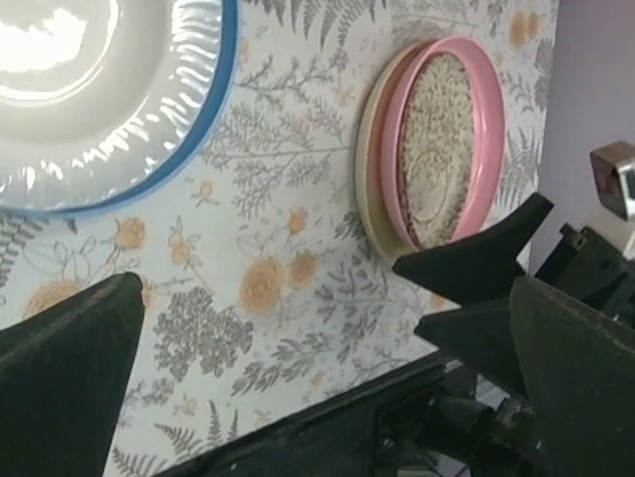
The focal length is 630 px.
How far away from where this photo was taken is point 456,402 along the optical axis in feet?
2.08

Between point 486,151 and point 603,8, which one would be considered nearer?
point 486,151

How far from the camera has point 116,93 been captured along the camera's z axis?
0.31m

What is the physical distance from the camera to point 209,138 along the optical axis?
1.268 feet

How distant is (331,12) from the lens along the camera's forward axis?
44.9 centimetres

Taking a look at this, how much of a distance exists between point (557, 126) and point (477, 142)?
0.28 m

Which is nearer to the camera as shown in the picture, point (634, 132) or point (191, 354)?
point (191, 354)

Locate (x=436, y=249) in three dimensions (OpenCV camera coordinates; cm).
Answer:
(8.5, 0.8, 44.9)

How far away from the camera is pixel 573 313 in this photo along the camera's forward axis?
113mm

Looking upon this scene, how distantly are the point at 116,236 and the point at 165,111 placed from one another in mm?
80

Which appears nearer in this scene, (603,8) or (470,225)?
(470,225)

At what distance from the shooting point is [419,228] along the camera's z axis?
21.67 inches

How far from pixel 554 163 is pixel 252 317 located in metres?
0.55

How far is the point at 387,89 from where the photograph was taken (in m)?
0.49

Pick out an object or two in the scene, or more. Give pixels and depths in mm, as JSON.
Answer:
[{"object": "pink plate", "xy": [390, 166], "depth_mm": 490}, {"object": "speckled plate", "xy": [438, 134], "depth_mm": 553}]

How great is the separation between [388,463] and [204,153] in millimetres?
375

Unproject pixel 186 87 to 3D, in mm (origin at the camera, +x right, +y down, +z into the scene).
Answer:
(-67, -77, 320)

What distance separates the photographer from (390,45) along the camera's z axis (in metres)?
0.51
